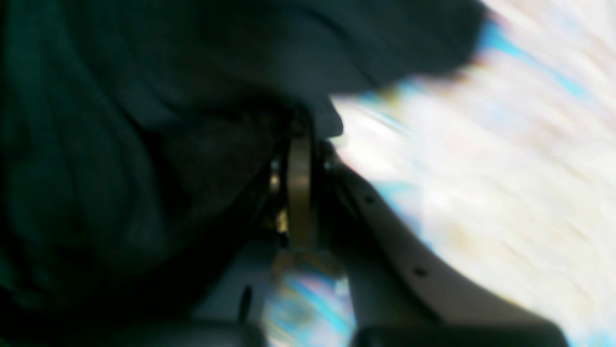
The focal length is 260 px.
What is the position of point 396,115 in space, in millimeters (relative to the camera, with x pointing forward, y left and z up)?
(113, -38, 25)

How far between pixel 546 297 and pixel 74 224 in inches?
8.45

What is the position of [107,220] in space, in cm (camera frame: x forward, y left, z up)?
(11.9, 9.1, -2.1)

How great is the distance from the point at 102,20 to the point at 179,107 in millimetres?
46

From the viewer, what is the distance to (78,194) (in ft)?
0.39

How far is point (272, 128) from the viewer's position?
4.35 inches

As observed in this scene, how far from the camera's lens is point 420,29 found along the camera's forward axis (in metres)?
0.10

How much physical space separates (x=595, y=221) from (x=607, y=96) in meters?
0.05

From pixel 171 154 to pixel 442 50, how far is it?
0.12 meters

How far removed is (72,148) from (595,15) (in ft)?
0.73

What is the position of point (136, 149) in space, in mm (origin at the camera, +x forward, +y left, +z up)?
(114, 74, 11)

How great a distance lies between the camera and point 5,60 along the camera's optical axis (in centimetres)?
10.6

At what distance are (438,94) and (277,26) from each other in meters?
0.07

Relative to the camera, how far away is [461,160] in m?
0.11

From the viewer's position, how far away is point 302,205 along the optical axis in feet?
0.31

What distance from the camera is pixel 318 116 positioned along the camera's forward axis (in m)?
0.11

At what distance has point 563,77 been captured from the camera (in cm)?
10.5

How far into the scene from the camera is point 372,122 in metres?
0.11
